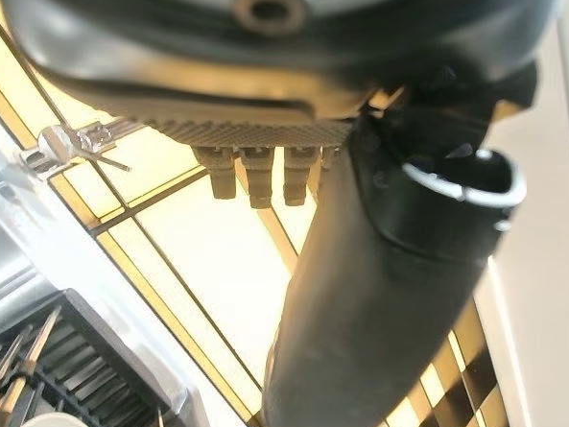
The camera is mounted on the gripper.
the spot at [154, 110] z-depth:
6 cm.
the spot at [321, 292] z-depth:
6 cm.
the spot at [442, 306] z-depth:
5 cm.
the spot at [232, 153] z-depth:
11 cm.
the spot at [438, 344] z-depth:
6 cm.
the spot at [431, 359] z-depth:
6 cm.
